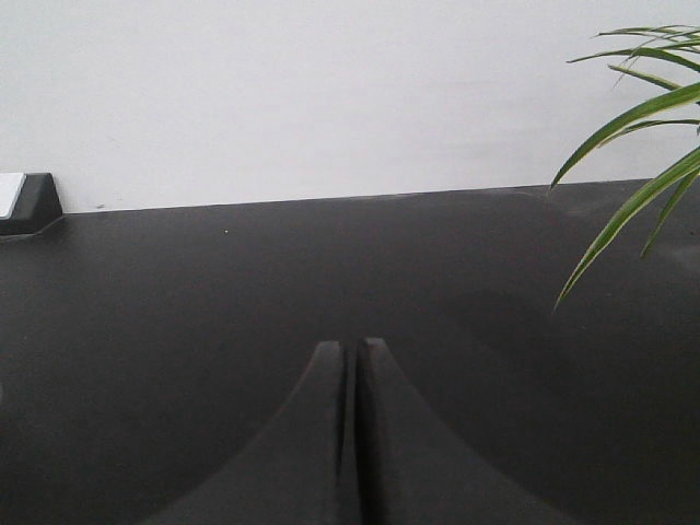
**Question:** Is it the case that point (680, 408) lies farther from the camera than point (655, 321)? Answer yes or no.
**Answer:** no

**Question:** What distance is point (448, 408) from the camera at?
**Answer:** around 386 mm

**Question:** How far away from the viewer does point (499, 325) sit?
**Answer:** around 488 mm

**Question:** How far off is point (650, 104) from whoever took this picture?
**Answer:** around 399 mm

**Question:** Of the two, point (644, 214) and point (350, 340), which is closest to the camera?
**Answer:** point (350, 340)

**Question:** dist point (655, 321) to point (350, 340)?
**Answer:** around 276 mm

**Question:** What is the Euclidean distance between point (650, 104) and point (499, 325)?
**Answer:** around 216 mm

